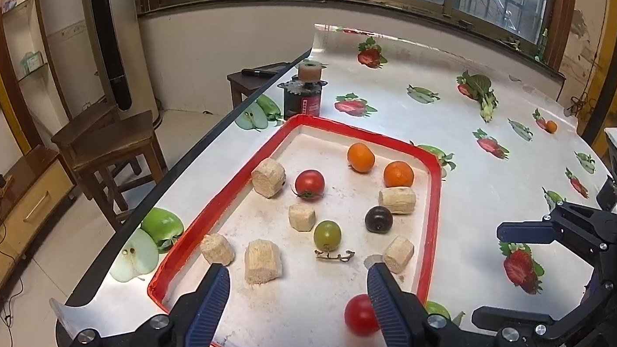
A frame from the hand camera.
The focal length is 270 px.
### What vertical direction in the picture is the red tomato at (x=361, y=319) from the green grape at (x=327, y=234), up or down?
Down.

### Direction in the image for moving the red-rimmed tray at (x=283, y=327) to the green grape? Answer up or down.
Up.

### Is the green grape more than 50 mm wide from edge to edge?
Nope.

